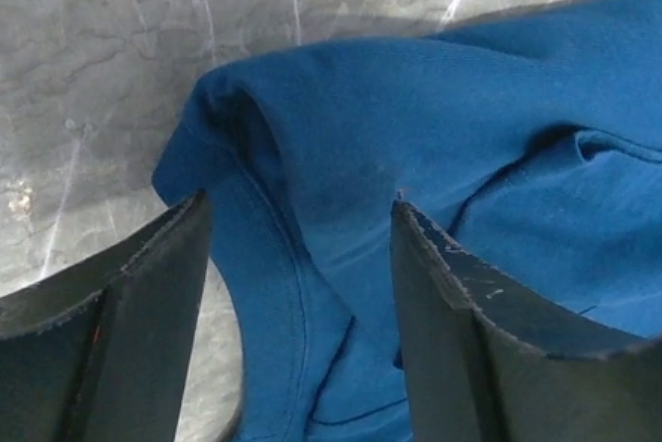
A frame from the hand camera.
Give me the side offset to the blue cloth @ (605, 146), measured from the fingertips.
9.4 centimeters right
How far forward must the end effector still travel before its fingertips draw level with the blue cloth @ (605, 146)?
around 3.5 centimeters
